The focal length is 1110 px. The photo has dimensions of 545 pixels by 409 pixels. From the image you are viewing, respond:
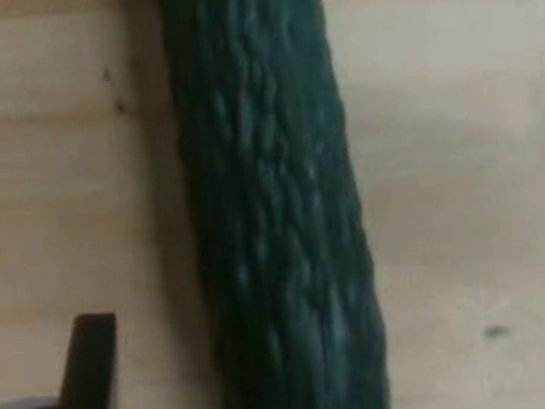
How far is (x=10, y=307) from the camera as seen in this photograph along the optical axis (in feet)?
0.82

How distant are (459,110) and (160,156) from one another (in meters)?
0.07

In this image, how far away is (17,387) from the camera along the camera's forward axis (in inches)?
9.70

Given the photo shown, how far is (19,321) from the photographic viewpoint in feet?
0.81

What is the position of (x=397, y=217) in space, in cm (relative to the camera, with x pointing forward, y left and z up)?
(25.4, -2.8, -0.3)

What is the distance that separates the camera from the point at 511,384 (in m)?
0.25

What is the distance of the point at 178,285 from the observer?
25.1 centimetres

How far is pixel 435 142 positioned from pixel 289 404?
0.07 metres

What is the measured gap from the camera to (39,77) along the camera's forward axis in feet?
0.84

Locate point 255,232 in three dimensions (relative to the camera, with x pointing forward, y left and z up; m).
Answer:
(0.230, 0.003, -0.006)

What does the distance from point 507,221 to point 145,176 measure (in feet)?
0.27

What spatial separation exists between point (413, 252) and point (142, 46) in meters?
0.08

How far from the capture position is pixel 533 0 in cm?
26.1

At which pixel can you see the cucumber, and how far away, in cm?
(265, 149), 23.1 cm

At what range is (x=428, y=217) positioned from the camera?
0.25 meters
